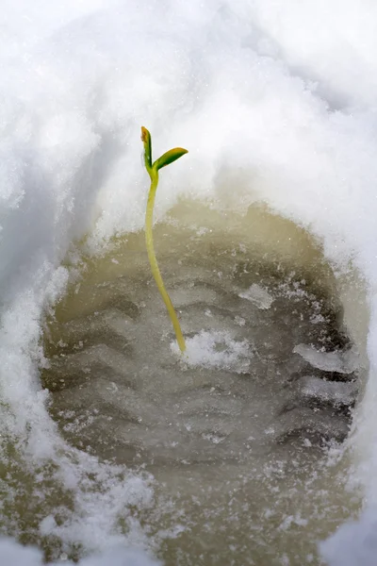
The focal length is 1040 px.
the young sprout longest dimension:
7 centimeters.
